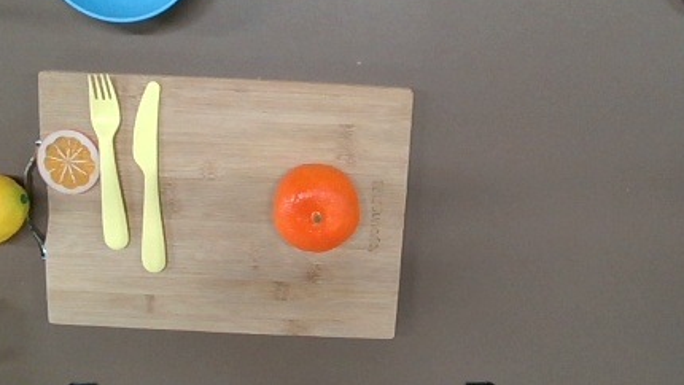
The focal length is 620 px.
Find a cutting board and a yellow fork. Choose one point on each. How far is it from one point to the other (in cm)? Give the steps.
Cutting board: at (231, 134), depth: about 54.7 cm
Yellow fork: at (104, 105), depth: about 53.7 cm
Gap in the image plane: about 11.3 cm
Depth gap = 54.7 - 53.7 = 1.0 cm
Total distance = sqrt(gap in the image plane^2 + depth gap^2) = sqrt(11.3^2 + 1.0^2) = 11.3 cm
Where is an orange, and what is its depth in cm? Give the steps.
Location: (315, 206)
Edge pixels: (315, 164), (315, 252)
Span in the image = 252 - 164 = 88 px
Actual span: about 7.3 cm
Depth = focal length * actual span / span in the image = 620 * 7.3 / 88 = 51.4 cm
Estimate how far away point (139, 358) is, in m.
0.602
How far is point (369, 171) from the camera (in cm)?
55.4
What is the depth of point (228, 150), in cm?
55.0
